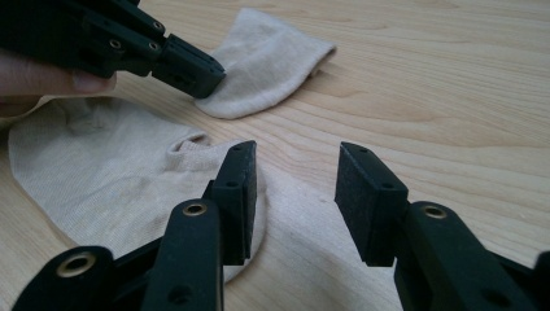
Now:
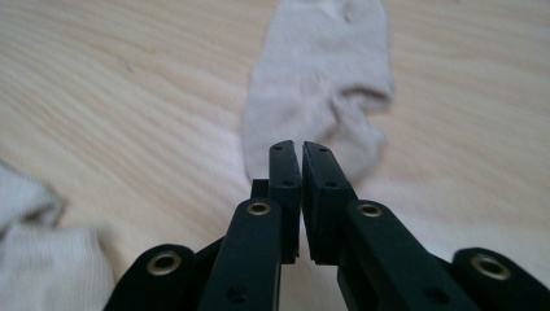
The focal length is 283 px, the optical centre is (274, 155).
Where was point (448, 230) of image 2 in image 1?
[459, 151]
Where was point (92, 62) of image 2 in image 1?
hidden
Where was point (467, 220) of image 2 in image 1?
[475, 145]
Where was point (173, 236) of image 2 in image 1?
hidden
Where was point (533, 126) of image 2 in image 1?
[528, 84]
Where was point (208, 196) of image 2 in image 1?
[264, 134]
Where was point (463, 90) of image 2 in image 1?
[466, 63]
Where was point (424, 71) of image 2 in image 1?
[433, 53]
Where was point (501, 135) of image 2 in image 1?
[500, 91]
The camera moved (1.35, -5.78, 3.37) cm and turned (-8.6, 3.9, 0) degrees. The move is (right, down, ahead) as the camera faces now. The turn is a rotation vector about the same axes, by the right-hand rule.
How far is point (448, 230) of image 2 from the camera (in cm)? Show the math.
Same point in image 1: (459, 151)
Lens distortion: small
With the camera's turn undone = (459, 151) rotated by (8.6, -3.9, 0) degrees = (435, 109)
Disparity in y = 109 - 230 = -121 px
Pixels from centre = 109 - 155 = -46 px
Depth = (focal length * move down - pixels from centre * move ahead) / disparity = (283 * (-5.78) - (-46) * 3.37) / (-121) = (-1635.74 - (-155.02)) / (-121) = -1480.72 / (-121) = 12.2 cm
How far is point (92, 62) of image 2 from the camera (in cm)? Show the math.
Same point in image 1: hidden, so can't triangulate
Depth by eye: about 18.8 cm
